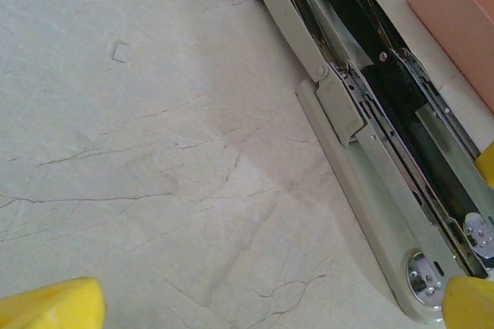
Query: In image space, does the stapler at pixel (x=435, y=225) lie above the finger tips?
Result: Yes
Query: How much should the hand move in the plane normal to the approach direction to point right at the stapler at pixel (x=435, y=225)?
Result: 80 millimeters right, 25 millimeters down
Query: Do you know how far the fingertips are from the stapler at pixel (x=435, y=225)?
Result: About 107 millimeters
